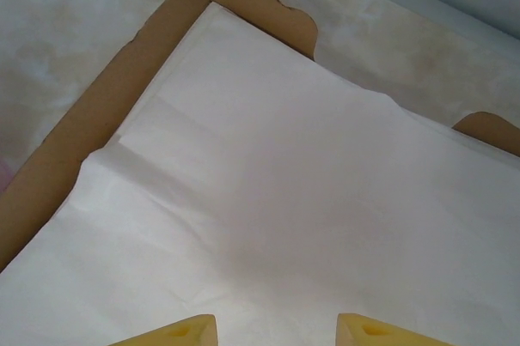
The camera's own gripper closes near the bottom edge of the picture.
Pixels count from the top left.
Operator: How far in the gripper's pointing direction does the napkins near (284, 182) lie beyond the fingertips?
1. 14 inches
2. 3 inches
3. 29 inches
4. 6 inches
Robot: 2
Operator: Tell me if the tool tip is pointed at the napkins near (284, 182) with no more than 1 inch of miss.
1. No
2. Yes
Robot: 2
